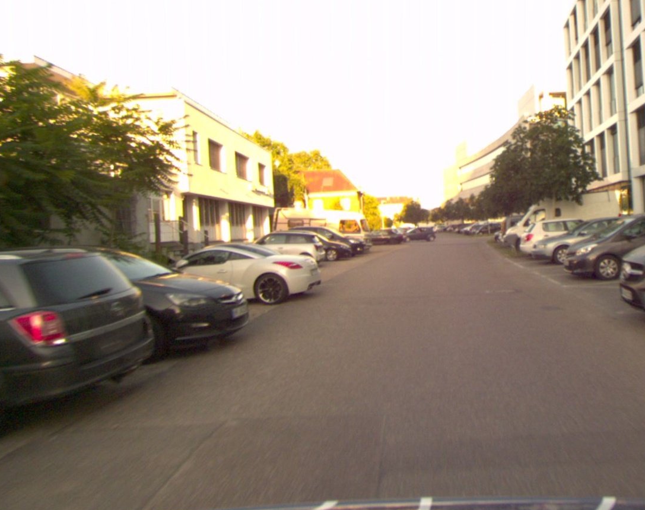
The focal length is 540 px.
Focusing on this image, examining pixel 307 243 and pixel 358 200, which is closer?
pixel 307 243

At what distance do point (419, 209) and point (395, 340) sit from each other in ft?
200

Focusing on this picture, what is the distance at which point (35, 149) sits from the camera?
398 inches

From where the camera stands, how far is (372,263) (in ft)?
77.8

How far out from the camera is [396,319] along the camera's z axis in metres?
9.54

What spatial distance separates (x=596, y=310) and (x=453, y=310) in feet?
8.67

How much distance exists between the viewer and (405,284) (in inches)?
589

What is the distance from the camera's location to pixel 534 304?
10055 mm

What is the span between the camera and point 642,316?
647 centimetres

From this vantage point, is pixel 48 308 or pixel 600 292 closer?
pixel 48 308

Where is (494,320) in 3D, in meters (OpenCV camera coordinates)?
(3.01, 1.12, 8.88)

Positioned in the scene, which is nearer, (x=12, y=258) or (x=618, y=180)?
(x=12, y=258)

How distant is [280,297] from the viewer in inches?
462

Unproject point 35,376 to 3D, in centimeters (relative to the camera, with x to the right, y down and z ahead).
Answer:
(-206, 89, 464)

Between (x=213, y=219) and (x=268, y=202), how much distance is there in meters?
10.8

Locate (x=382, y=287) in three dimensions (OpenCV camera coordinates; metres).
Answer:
(1.78, 0.86, 14.55)

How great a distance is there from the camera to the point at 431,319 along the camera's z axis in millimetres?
9371

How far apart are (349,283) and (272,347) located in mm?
8210

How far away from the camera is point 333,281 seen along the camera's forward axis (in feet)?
56.1

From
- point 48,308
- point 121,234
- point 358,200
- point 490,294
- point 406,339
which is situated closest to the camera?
point 48,308

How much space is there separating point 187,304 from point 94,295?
1790 mm

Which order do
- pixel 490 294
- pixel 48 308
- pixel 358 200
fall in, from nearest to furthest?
pixel 48 308 → pixel 490 294 → pixel 358 200

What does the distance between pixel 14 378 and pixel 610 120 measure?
32.9m
